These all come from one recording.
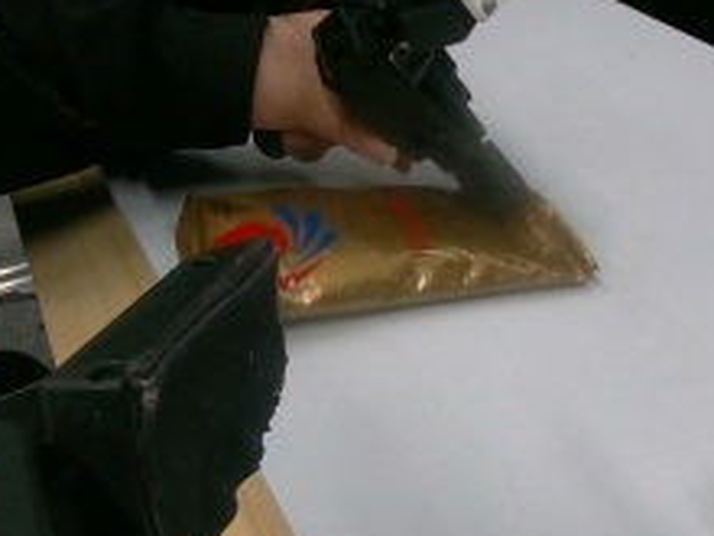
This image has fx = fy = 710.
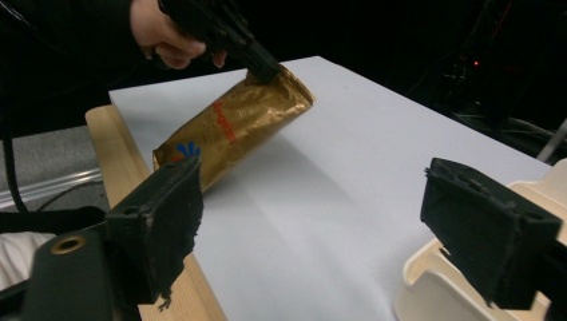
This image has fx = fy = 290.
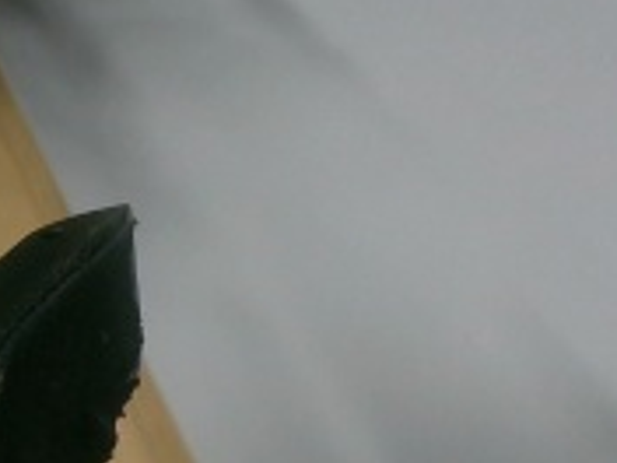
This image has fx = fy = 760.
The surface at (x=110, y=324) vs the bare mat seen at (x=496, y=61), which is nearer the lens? The surface at (x=110, y=324)
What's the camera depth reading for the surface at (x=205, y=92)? Approx. 31.4 cm
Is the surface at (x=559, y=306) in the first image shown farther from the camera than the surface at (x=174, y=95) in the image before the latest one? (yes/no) No
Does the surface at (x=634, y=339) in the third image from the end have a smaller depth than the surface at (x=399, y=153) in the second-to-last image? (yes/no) Yes
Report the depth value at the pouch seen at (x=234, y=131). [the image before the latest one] Approx. 30.7 cm
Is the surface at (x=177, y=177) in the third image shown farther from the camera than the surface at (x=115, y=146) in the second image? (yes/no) No
